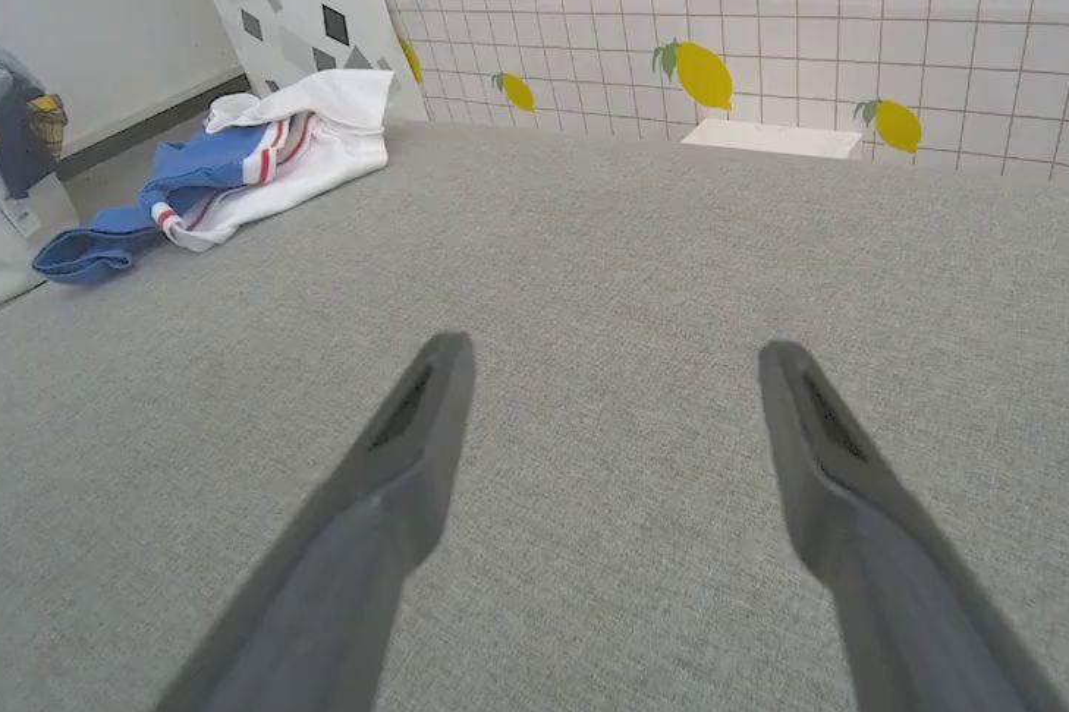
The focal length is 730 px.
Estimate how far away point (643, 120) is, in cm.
107.9
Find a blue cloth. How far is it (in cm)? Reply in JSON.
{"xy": [91, 251], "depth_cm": 43.6}
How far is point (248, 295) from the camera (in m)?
0.385
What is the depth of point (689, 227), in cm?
36.3
